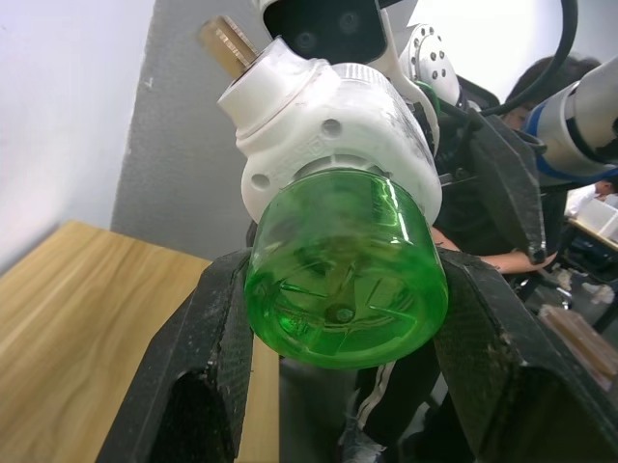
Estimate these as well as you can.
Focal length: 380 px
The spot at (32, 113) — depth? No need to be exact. 352 mm
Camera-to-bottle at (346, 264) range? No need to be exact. 73 mm
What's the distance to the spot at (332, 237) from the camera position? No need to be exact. 71 mm
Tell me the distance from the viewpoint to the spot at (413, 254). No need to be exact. 72 mm
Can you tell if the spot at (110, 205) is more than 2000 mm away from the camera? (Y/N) N
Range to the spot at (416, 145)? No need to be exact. 102 mm
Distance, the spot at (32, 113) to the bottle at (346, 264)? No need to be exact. 401 mm
